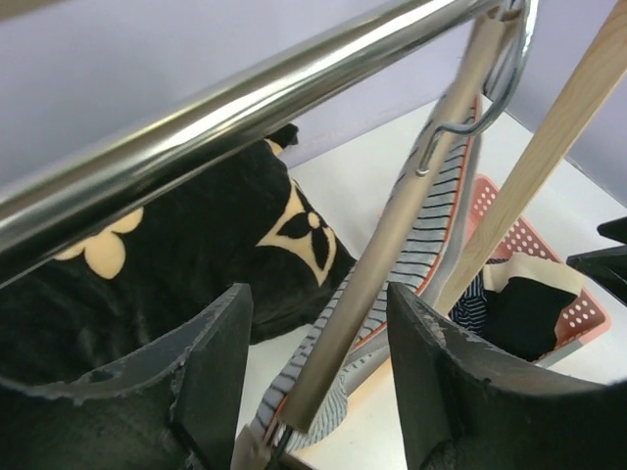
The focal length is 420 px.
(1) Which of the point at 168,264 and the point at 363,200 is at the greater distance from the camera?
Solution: point at 363,200
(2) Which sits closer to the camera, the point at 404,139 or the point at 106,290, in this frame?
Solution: point at 106,290
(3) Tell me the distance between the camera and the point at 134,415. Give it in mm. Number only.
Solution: 63
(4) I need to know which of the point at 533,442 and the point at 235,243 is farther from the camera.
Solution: point at 235,243
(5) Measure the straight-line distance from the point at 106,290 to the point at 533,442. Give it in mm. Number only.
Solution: 461
